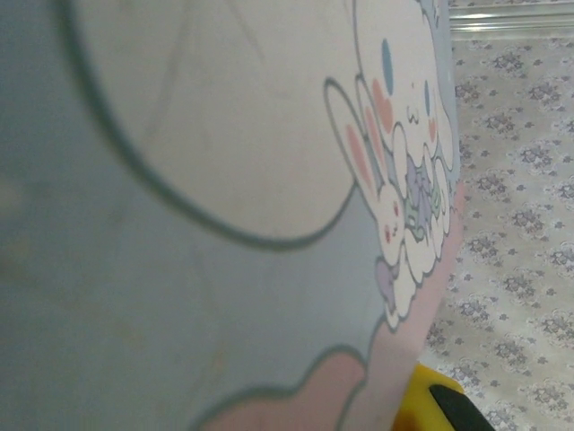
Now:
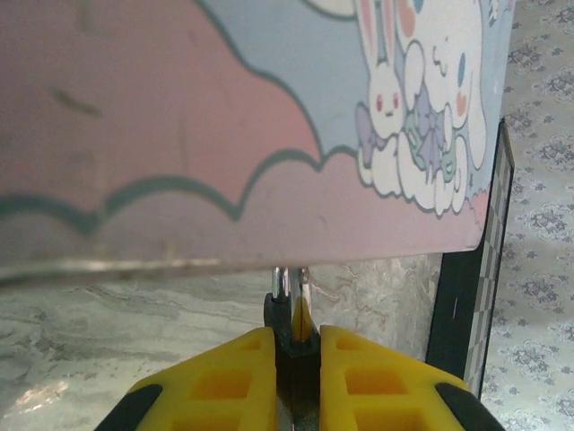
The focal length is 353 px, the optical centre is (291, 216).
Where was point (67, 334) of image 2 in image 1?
out of view
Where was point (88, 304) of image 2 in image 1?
out of view
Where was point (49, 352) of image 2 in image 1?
out of view
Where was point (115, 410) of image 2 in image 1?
on the gripper
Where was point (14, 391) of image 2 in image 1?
out of view
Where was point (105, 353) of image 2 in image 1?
out of view
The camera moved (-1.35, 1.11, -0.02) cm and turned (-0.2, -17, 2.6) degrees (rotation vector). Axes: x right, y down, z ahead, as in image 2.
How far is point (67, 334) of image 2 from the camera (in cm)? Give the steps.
Same point in image 1: out of view, so can't triangulate
Depth ≈ 8.9 cm
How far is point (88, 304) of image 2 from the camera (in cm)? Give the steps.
Same point in image 1: out of view, so can't triangulate
Depth ≈ 9.3 cm
